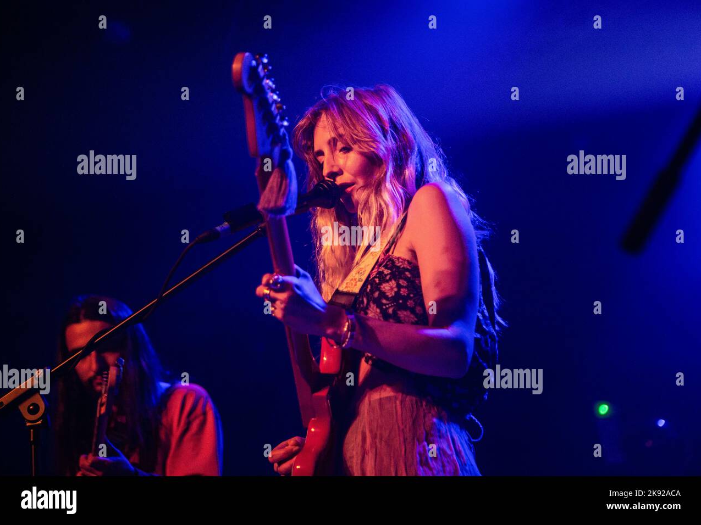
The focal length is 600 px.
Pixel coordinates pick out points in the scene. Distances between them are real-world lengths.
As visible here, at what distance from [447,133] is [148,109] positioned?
3.84 feet

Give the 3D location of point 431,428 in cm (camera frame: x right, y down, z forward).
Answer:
(20, 41, 148)

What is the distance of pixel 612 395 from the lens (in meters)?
2.34

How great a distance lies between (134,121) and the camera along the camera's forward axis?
93.1 inches

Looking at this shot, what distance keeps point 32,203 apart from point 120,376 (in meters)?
0.99

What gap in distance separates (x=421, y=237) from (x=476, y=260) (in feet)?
0.48

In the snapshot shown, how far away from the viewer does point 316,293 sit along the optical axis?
4.23 feet

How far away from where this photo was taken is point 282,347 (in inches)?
92.3

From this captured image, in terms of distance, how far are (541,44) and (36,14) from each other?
2.03 m

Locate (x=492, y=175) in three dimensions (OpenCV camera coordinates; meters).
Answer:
(0.55, -0.33, 2.32)

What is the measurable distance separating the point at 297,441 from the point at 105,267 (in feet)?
3.81

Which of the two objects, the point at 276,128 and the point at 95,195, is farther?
the point at 95,195

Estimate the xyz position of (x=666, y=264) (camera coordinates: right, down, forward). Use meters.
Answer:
(1.25, 0.01, 2.40)

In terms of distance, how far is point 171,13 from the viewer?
7.96 feet

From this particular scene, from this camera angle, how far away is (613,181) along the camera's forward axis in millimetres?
2341

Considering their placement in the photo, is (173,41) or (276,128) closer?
(276,128)

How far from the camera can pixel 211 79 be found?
239 centimetres

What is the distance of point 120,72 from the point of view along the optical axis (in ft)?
7.90

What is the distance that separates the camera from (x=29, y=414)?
1.63m

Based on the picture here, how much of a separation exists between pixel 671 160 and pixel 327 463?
1.79 metres
